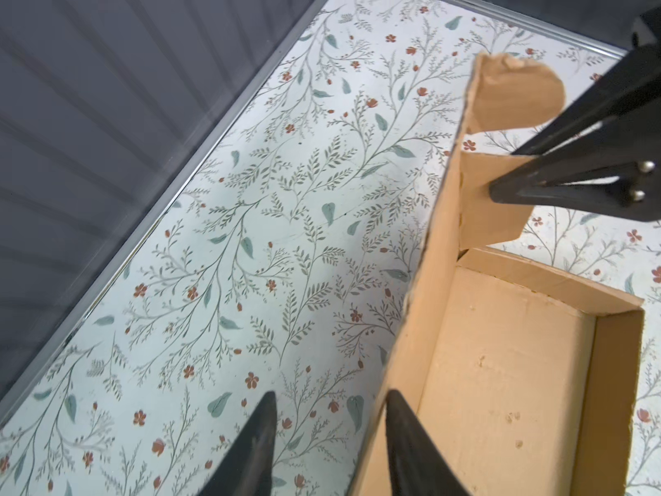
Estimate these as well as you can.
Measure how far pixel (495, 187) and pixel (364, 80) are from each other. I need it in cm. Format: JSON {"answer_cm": 33.5}
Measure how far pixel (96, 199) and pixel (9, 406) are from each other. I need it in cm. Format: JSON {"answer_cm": 27.6}
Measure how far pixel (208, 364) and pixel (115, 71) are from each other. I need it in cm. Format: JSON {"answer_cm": 33.2}
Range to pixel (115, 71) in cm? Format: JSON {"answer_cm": 31.0}
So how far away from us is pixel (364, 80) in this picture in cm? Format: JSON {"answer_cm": 42.7}
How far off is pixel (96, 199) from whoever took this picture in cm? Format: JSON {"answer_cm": 36.1}
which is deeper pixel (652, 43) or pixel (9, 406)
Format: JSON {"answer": "pixel (9, 406)"}
